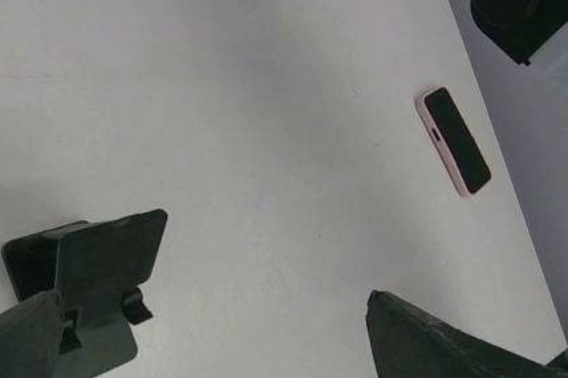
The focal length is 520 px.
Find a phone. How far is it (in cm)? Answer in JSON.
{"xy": [455, 138], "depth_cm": 69.9}
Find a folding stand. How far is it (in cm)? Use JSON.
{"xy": [90, 292], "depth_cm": 31.7}
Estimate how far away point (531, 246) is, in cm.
76.4
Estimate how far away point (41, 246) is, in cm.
37.1
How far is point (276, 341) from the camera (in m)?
0.482
